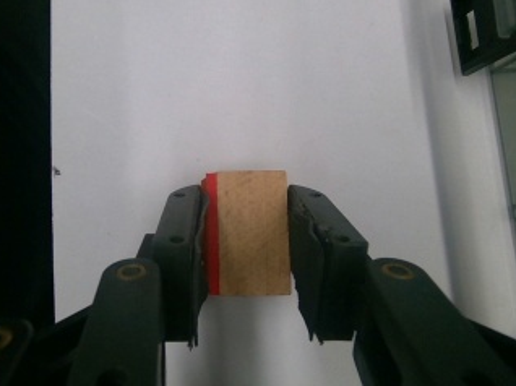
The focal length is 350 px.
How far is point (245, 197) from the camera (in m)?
0.09
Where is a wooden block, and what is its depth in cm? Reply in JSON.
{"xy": [247, 247], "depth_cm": 8.4}
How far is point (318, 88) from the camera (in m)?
0.12
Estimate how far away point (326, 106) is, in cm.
11.9
